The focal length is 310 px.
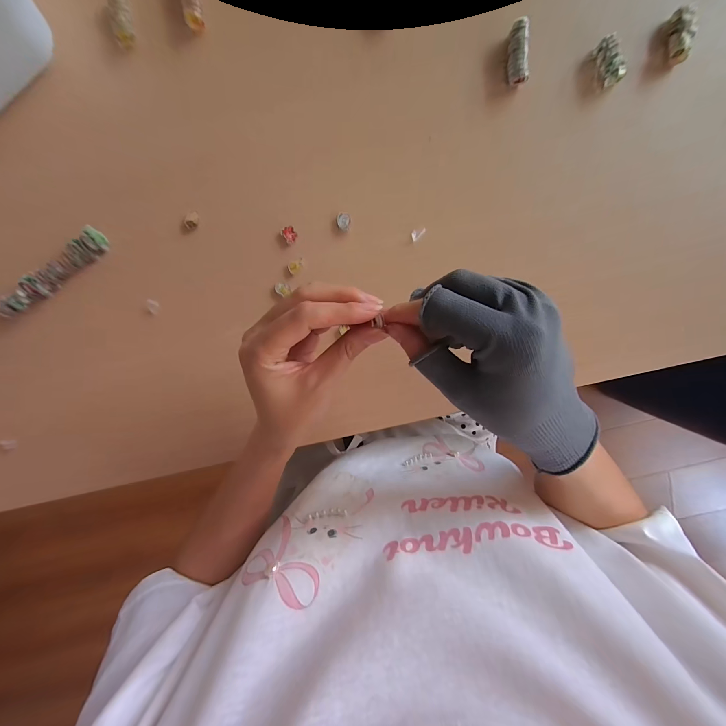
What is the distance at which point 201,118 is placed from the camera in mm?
278

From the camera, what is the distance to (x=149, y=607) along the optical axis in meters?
0.25

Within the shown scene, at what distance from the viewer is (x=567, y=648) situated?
0.17 meters

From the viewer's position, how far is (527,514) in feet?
0.79

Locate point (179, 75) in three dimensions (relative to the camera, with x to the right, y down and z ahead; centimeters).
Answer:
(-15.8, -24.7, 27.1)

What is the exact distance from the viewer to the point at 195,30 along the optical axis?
0.26 meters

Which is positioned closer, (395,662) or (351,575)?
(395,662)

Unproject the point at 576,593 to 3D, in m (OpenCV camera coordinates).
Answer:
(0.123, 0.133, 0.181)

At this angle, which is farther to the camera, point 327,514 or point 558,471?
point 327,514

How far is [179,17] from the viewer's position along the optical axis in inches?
10.11

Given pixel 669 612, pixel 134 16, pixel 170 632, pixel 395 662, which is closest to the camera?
pixel 395 662

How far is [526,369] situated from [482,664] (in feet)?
0.49

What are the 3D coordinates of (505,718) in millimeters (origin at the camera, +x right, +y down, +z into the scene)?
(64, 159, 141)

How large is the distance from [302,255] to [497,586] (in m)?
0.29

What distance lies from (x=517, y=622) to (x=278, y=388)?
19.2cm

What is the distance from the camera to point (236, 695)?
0.534ft

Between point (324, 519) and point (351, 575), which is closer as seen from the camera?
point (351, 575)

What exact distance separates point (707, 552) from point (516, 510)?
169.1 cm

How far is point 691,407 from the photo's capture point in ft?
2.22

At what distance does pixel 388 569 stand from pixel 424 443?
166 millimetres

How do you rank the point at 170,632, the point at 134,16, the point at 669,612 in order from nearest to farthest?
the point at 669,612 < the point at 170,632 < the point at 134,16

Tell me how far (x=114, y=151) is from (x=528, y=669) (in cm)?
45.7

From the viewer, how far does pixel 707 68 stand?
288 mm
